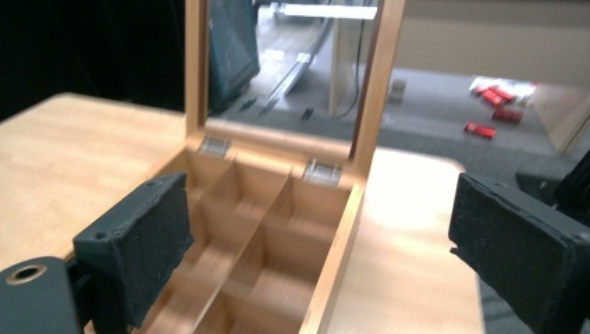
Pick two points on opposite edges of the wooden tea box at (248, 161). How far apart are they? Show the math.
Real size: about 21.1 cm
Edge pixels: (178, 147), (365, 185)
Size in the image = sqrt((365 - 178)^2 + (185 - 147)^2) = 191 px
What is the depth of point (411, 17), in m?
1.353
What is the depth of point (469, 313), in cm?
28.0
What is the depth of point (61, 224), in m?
0.377
